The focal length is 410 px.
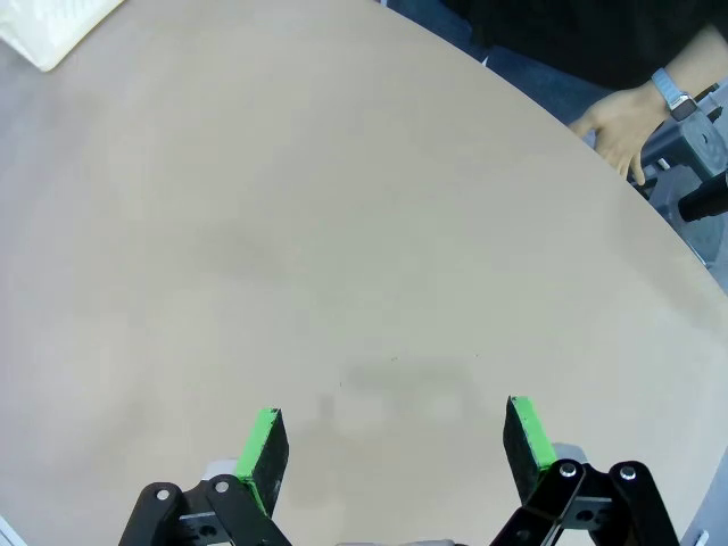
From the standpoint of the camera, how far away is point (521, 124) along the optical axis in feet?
0.987

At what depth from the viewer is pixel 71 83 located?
0.898ft

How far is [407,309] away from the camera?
265 mm

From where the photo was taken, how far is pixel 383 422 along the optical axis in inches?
9.87

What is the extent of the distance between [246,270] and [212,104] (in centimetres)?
13.6

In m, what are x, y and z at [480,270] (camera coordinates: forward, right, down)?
(0.274, 0.075, -0.009)

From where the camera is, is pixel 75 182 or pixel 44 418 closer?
pixel 44 418

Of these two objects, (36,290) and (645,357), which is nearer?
(36,290)

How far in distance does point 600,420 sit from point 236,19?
43.9 cm

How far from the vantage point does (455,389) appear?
10.17 inches

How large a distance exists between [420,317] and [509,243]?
8.4 cm

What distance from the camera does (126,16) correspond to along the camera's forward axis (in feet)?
0.953

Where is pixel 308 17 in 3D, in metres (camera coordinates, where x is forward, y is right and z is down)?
(0.303, -0.053, -0.229)

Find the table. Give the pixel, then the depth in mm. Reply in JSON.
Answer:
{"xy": [342, 205], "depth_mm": 274}

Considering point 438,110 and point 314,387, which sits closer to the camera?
point 314,387

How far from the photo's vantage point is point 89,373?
237mm

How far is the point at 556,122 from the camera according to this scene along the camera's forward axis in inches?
12.02

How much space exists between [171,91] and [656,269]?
16.66 inches
